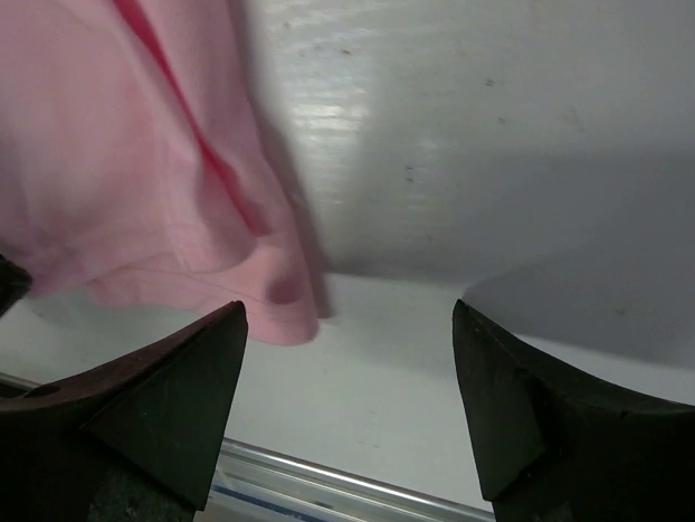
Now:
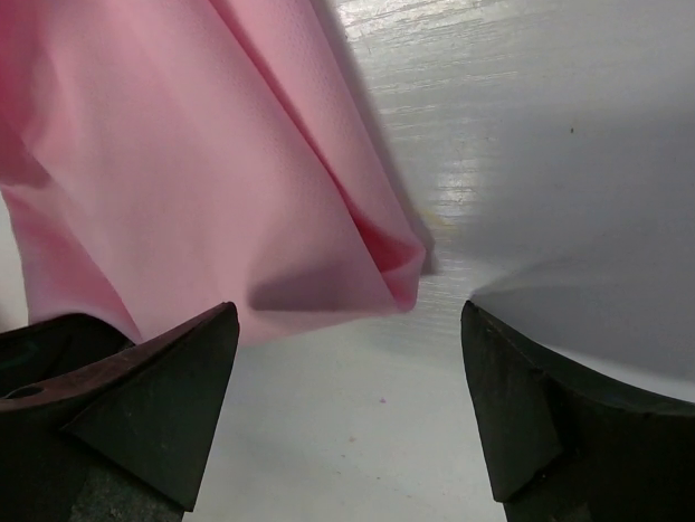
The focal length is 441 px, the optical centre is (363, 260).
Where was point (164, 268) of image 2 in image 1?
out of view
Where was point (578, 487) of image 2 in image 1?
on the gripper
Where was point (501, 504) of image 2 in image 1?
on the gripper
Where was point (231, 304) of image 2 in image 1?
on the gripper
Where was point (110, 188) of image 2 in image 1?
out of view
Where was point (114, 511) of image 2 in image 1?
on the gripper
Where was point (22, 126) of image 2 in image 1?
out of view
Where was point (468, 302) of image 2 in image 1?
on the gripper
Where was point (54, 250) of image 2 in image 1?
out of view
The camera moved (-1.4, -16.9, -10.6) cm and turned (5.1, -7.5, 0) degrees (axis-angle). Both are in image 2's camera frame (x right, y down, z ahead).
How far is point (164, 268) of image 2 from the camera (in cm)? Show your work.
Match in image 1: out of view, so can't triangulate
Depth ≈ 19.6 cm
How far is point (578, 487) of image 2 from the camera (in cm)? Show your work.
Match in image 1: it moves with the camera, so can't triangulate
Depth ≈ 6.8 cm
